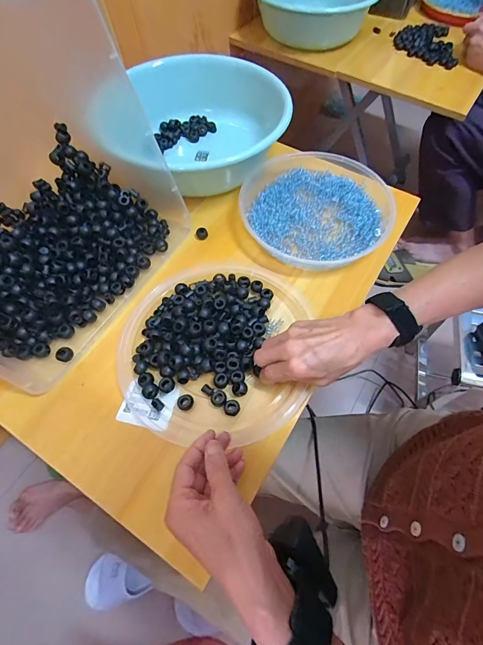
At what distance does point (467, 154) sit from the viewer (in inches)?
29.47

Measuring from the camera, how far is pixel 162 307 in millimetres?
448

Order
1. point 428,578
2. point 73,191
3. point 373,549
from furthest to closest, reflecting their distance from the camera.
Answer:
point 73,191, point 373,549, point 428,578

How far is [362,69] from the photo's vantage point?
2.412ft

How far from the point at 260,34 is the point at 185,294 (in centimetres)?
75.9

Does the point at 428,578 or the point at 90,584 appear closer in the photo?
the point at 428,578

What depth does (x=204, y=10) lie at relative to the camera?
878 mm

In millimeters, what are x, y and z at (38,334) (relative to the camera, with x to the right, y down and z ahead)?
(-238, 13, 435)

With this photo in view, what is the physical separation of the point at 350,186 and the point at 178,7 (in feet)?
1.75

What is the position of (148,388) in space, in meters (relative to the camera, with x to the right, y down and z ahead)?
(-0.101, 0.072, 0.396)

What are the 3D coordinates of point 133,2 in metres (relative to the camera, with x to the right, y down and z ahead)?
(-0.188, -0.574, 0.612)

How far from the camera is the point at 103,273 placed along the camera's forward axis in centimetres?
46.9

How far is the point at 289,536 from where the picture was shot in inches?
11.50

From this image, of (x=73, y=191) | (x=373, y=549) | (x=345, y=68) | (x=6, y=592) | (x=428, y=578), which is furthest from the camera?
(x=6, y=592)

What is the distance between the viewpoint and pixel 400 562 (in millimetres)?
321

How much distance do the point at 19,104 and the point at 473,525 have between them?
0.63 m

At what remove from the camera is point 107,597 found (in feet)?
2.31

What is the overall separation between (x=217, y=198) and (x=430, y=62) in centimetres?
64.1

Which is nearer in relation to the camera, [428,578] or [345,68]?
[428,578]

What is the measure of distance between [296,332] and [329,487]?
0.27 meters

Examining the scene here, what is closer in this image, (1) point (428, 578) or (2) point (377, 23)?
(1) point (428, 578)

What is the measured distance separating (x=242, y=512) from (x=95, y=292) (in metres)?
0.33

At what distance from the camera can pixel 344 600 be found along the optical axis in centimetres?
40.8
